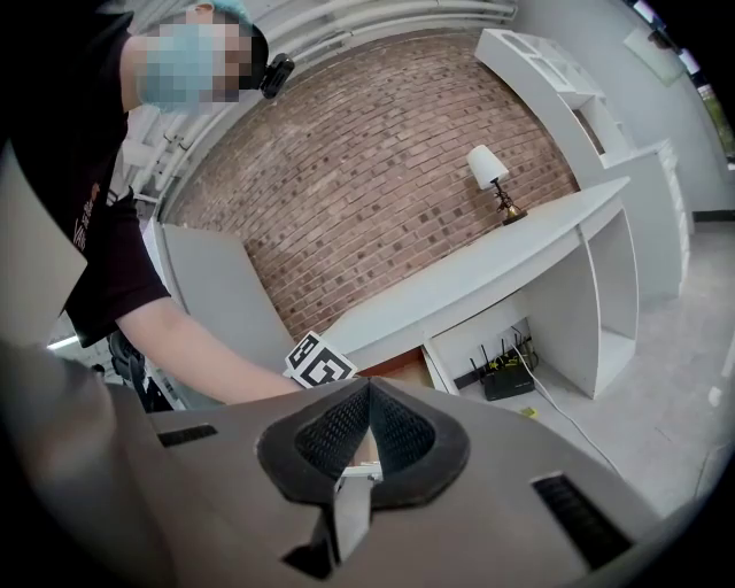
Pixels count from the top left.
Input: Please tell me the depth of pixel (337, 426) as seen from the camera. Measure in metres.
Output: 0.066m
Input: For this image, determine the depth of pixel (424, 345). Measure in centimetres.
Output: 38.4cm
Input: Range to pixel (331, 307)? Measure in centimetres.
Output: 100.2cm
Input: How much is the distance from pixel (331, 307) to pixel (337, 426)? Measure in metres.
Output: 0.960m
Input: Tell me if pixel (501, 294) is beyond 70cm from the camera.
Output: no
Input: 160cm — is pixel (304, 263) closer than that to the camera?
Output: yes
